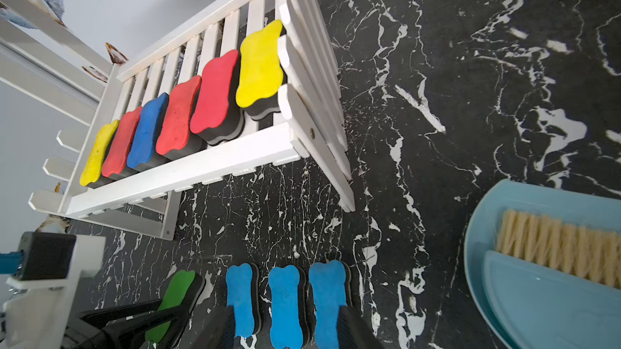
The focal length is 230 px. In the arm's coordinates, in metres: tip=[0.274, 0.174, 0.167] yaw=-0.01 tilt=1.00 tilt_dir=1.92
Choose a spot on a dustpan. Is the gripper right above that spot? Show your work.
Dustpan: at (558, 334)
Spot straight below the gripper: (364, 311)
Gap right in the picture: about 0.124 m
Gap up in the picture: about -0.010 m
Picture right, in the arm's axes = (cos(yaw), sin(yaw)) = (cos(-0.01), sin(-0.01)) = (1.000, -0.010)
Picture up, in the arm's axes = (-sin(yaw), cos(yaw)) = (0.010, 1.000)
Move = gap right * picture right + gap up * picture up = 0.124 * (1.000, -0.010) + (-0.010) * (0.010, 1.000) = (0.124, -0.011) m
Target = tip + move = (0.274, 0.174) + (0.124, -0.011) = (0.398, 0.163) m
Distance to move = sqrt(0.124^2 + (-0.011)^2) = 0.124 m
Lined up (within 0.02 m)? 0.124 >= 0.02, so no
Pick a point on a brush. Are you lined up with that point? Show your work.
Brush: at (558, 249)
Spot straight below the gripper: (364, 311)
Gap right in the picture: about 0.143 m
Gap up in the picture: about 0.040 m
Picture right, in the arm's axes = (cos(yaw), sin(yaw)) = (cos(-0.01), sin(-0.01)) = (1.000, -0.010)
Picture up, in the arm's axes = (-sin(yaw), cos(yaw)) = (0.010, 1.000)
Move = gap right * picture right + gap up * picture up = 0.143 * (1.000, -0.010) + 0.040 * (0.010, 1.000) = (0.143, 0.039) m
Target = tip + move = (0.274, 0.174) + (0.143, 0.039) = (0.417, 0.213) m
Distance to move = sqrt(0.143^2 + 0.039^2) = 0.148 m
Lined up (within 0.02 m)? 0.148 >= 0.02, so no
